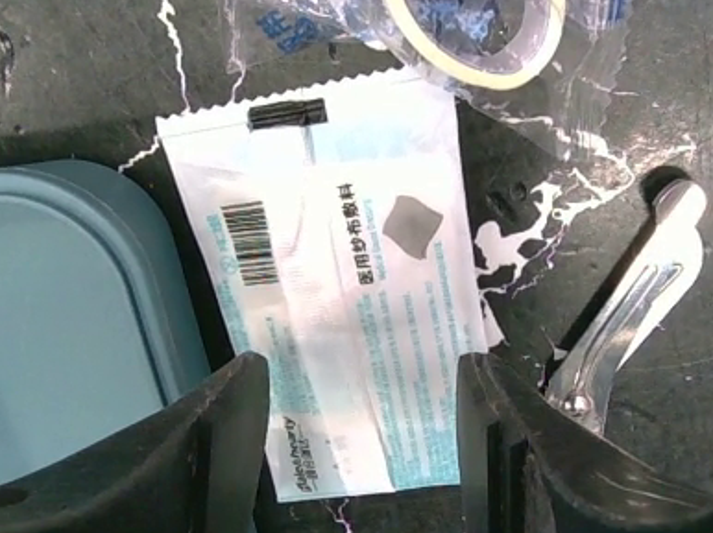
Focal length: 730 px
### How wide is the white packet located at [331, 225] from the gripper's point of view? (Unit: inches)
To grasp the white packet located at [331, 225], the gripper must open about 2.3 in.

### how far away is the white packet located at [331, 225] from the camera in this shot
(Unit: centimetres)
The estimated depth of the white packet located at [331, 225] from the camera is 15.2 cm.

